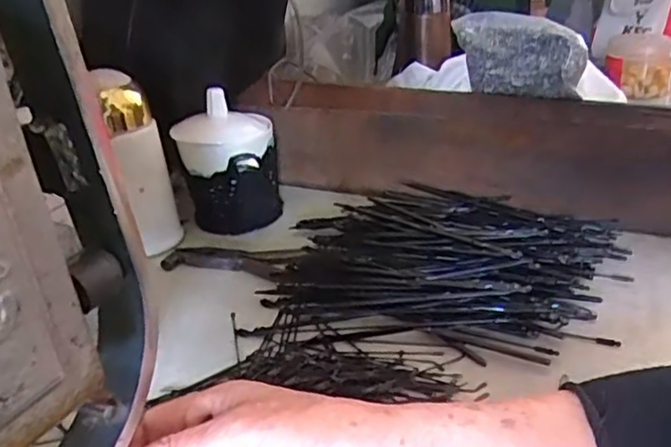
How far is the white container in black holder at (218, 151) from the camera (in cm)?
58.9
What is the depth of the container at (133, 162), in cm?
55.0
